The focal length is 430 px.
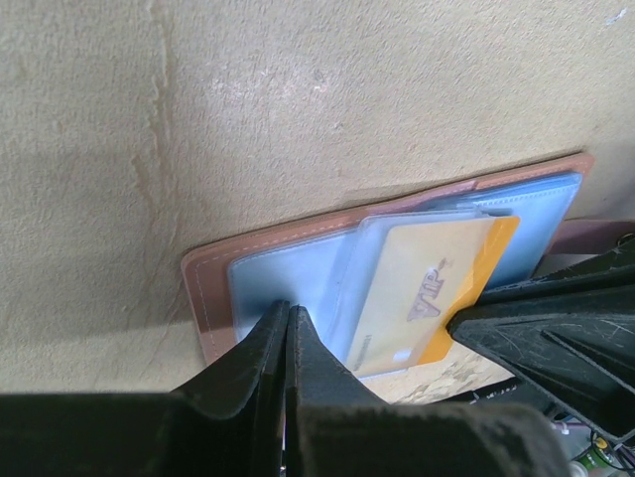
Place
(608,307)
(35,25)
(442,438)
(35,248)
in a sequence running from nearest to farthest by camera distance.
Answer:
(442,438) → (35,25) → (35,248) → (608,307)

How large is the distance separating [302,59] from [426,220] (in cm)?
7.0

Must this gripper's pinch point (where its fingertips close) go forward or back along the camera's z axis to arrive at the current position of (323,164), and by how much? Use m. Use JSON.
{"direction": "back", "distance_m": 0.028}

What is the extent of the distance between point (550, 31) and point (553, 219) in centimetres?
7.8

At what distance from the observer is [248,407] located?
2.59 inches

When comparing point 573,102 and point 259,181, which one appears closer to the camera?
point 259,181

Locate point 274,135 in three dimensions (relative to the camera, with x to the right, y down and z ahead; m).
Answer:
(-0.011, -0.026, 0.107)

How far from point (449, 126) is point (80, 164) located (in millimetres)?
101

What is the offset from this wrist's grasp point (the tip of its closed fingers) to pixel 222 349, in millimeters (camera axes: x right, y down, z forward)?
(-24, 14, 3)

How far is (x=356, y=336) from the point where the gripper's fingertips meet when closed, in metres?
0.035

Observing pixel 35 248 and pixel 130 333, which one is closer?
pixel 35 248

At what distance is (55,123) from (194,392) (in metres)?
0.060

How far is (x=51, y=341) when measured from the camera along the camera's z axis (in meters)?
0.120

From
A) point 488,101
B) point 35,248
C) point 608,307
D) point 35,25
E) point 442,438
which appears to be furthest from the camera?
point 608,307

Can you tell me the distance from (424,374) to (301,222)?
0.533 feet

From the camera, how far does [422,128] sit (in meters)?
0.126

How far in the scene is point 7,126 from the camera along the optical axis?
3.19 inches

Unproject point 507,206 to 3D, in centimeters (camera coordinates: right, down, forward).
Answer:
(7.0, -1.2, 15.7)

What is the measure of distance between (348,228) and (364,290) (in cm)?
2.9

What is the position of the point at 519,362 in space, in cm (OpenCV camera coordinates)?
(8.6, 5.2, 18.1)

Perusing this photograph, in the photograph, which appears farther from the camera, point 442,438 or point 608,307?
point 608,307

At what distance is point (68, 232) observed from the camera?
0.101 m

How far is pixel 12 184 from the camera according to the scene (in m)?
0.088

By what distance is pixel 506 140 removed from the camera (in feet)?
0.476

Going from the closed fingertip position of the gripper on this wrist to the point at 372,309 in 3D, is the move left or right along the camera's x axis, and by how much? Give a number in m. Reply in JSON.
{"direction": "right", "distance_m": 0.031}

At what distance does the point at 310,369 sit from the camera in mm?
87

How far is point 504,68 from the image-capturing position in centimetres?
12.4
